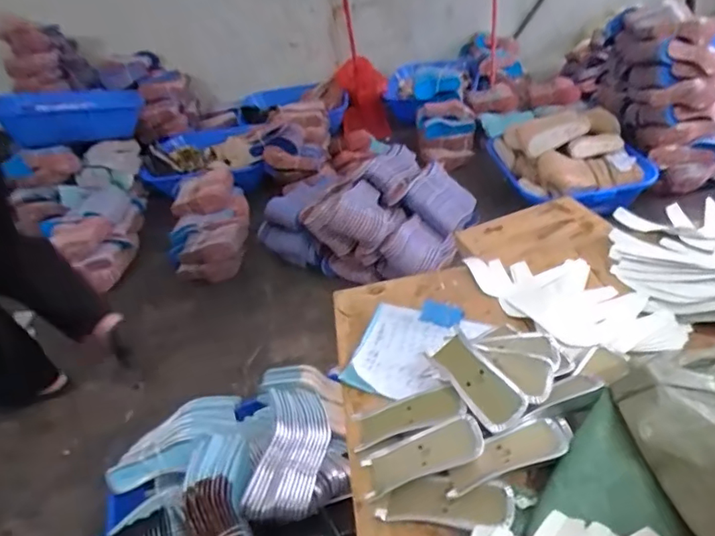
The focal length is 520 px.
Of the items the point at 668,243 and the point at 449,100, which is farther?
the point at 449,100

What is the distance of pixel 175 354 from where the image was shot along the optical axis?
5.831 ft

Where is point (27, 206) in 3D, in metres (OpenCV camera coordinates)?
(-1.461, -0.277, 2.436)

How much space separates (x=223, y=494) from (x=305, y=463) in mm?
142

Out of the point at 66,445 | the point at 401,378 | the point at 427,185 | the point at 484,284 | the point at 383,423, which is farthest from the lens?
the point at 427,185

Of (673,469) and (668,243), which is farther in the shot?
(668,243)

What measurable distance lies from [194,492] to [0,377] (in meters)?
1.036

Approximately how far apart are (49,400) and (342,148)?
1.563 metres

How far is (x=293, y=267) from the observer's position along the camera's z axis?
1933mm

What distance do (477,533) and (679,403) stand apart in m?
0.201

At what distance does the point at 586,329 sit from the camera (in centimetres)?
58.6

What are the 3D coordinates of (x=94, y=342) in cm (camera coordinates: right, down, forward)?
(-88.1, 24.9, 182.3)

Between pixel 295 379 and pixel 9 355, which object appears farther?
pixel 9 355

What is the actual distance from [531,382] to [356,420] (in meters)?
0.185

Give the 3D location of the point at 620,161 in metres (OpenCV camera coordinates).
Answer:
(1.001, -0.408, 1.903)

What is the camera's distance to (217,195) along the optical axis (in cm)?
212.3

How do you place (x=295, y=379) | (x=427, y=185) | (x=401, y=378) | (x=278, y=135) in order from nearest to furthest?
1. (x=401, y=378)
2. (x=295, y=379)
3. (x=427, y=185)
4. (x=278, y=135)

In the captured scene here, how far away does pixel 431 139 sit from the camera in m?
2.528

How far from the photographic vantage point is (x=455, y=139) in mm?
2532

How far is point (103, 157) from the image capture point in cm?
259.4

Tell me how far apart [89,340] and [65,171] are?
867mm

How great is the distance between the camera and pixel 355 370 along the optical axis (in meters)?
0.586

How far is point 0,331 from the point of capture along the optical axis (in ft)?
5.008
